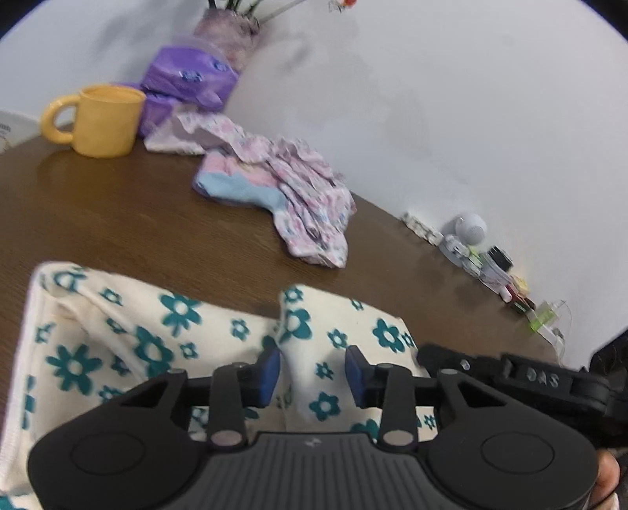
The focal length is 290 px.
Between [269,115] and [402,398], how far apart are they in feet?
2.040

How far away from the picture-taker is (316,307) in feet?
0.601

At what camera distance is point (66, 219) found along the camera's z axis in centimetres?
18.3

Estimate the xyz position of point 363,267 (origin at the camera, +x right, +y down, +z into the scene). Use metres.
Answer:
(0.067, -0.021, 0.384)

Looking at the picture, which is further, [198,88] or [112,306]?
[198,88]

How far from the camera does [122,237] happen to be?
208 millimetres

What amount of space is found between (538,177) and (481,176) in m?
0.196

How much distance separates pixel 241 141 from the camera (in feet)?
1.244

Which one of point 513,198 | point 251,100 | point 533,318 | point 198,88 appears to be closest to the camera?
point 198,88

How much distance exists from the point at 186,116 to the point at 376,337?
385 millimetres

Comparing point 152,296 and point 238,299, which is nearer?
point 152,296

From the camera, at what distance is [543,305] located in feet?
2.364

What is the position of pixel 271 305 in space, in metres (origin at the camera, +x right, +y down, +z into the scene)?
(-0.036, 0.019, 0.245)

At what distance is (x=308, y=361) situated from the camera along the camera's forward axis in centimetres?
15.3

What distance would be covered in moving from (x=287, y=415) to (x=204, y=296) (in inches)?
4.59

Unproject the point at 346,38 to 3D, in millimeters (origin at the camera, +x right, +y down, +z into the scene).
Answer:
(69, -501, 434)

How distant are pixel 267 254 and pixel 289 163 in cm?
21.7

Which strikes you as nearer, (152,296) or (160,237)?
(152,296)

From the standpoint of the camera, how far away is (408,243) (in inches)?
22.43

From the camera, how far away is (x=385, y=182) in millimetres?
630

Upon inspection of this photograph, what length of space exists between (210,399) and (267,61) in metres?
0.636

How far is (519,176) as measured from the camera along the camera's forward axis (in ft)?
1.908

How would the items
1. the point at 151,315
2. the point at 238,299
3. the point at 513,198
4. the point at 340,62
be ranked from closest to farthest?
the point at 151,315 → the point at 238,299 → the point at 340,62 → the point at 513,198
